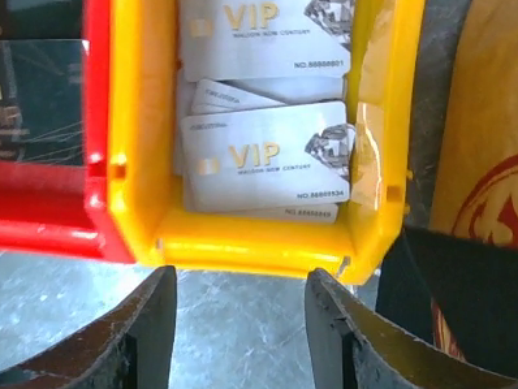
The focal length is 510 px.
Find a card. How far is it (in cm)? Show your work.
Location: (255, 159)
Opposite edges: (185, 166), (349, 150)
Span in pixels = √((349 - 185)² + (166 - 150)²) = 165 px
Physical span ≈ 8.8 cm
Distance = focal length × physical span / span in pixels = 510 × 8.8 / 165 = 27.2 cm
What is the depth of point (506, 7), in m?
0.224
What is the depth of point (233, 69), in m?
0.264
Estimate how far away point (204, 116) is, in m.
0.270
